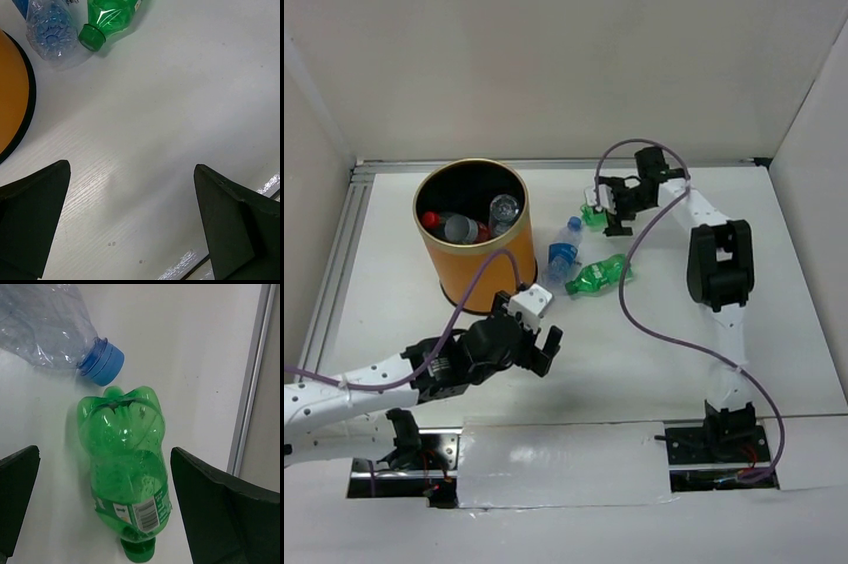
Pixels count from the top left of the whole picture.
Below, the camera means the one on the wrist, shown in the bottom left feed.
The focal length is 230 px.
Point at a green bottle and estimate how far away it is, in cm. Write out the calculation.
Position in the image: (125, 477)
Opposite edges: (91, 479), (165, 468)
Apparent size = sqrt((165 - 91)^2 + (479 - 468)^2) = 75 px
True size: about 5.4 cm
Distance = focal length * true size / apparent size = 230 * 5.4 / 75 = 16.6 cm
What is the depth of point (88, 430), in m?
0.151
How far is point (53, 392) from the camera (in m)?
0.181
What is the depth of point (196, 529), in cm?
10.3
